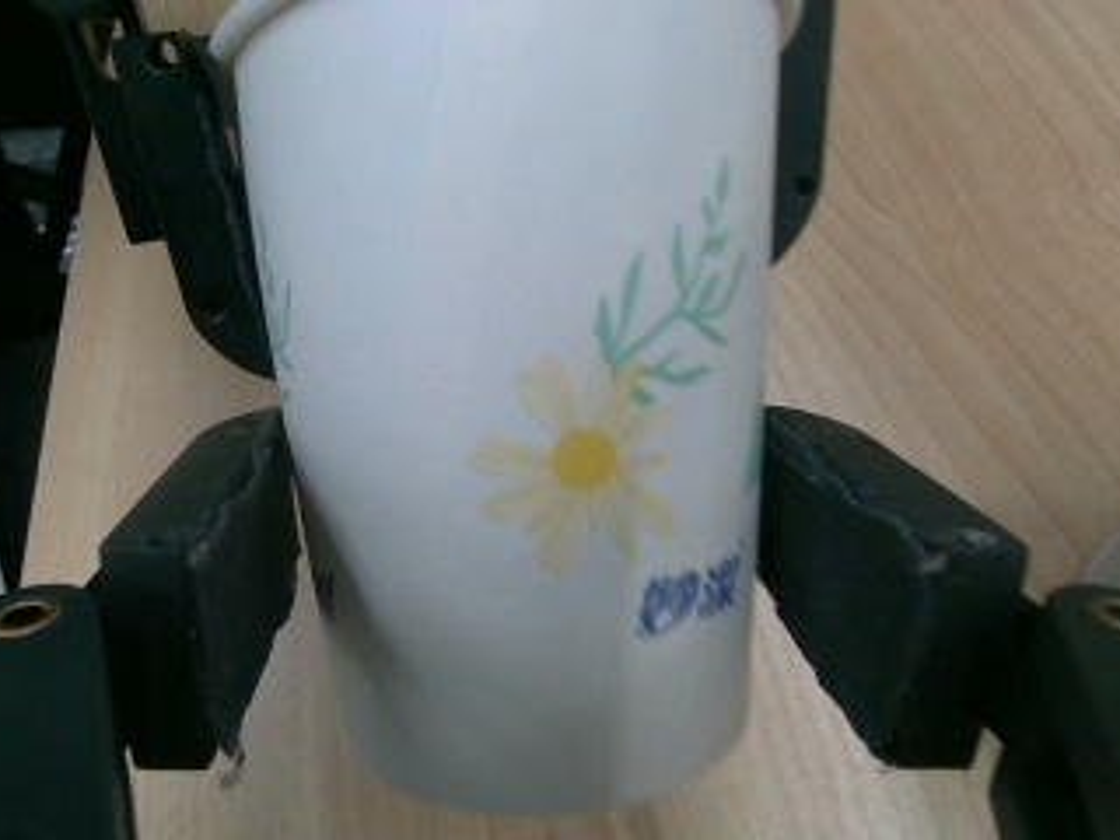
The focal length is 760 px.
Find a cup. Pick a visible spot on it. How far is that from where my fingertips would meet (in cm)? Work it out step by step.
Where the fingertips would meet: pixel (520, 463), depth: about 11.2 cm
Cup: pixel (509, 148), depth: about 6.6 cm
Ahead = object depth - fingertip depth = 6.6 - 11.2 = -4.6 cm
Right of the fingertips: about -0.5 cm
Down from the fingertips: about -3.0 cm
Total distance = sqrt(ahead^2 + right^2 + down^2) = sqrt((-4.6)^2 + (-0.5)^2 + (-3.0)^2) = 5.5 cm
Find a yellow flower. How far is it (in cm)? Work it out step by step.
Position in the image: (572, 477)
Opposite edges: (478, 468), (663, 456)
Span in the image = sqrt((663 - 478)^2 + (468 - 456)^2) = 185 px
True span: about 1.9 cm
Depth = focal length * true span / span in the image = 760 * 1.9 / 185 = 7.8 cm
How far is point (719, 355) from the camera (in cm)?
7.6
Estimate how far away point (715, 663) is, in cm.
8.5
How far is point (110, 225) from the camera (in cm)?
27.3
